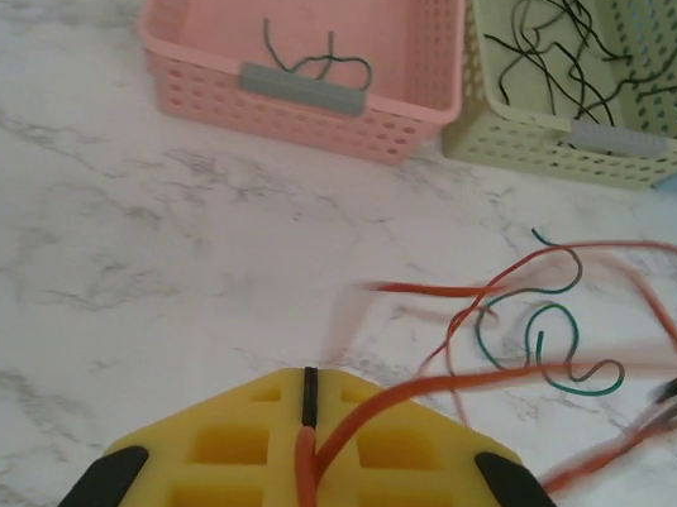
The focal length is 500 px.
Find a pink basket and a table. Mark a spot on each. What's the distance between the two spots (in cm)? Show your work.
Pink basket: pixel (220, 94), depth ≈ 33.2 cm
Table: pixel (94, 258), depth ≈ 32.0 cm
Difference in the image plane ≈ 13.6 cm
Depth difference = 33.2 − 32.0 = 1.2 cm
Distance = √(difference in the image plane² + depth difference²) = √(13.6² + 1.2²) = 13.7 cm
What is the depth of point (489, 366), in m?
0.351
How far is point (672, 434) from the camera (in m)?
0.361
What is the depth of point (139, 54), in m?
0.384
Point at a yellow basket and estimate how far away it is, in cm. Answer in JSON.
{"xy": [511, 138], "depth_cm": 36.6}
